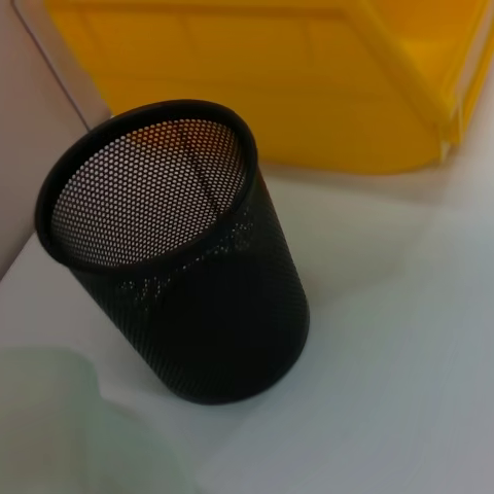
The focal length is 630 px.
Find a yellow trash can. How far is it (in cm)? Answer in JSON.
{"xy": [279, 94], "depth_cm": 30.3}
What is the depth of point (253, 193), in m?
0.208
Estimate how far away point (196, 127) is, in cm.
24.8
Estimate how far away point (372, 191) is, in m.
0.327
